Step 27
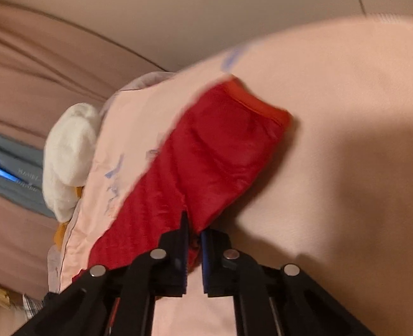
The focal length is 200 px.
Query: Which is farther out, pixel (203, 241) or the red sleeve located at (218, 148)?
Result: red sleeve located at (218, 148)
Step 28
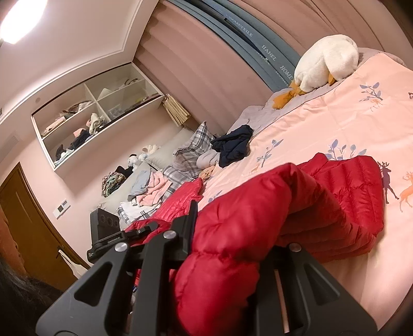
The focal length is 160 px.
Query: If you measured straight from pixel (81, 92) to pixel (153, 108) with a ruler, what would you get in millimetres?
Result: 1060
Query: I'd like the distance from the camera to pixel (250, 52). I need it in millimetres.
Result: 1156
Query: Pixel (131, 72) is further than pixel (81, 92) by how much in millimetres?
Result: 532
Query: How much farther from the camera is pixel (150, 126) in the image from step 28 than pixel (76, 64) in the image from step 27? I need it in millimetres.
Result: 1041
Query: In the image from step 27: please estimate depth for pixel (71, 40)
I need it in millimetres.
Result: 826
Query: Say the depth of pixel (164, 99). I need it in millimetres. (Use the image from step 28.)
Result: 1946
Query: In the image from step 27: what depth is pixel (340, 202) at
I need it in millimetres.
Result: 71
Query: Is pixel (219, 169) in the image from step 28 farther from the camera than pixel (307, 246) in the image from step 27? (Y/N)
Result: Y.
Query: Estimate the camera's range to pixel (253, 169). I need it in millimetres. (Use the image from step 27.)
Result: 104
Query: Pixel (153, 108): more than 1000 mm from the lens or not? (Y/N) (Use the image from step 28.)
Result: Y.
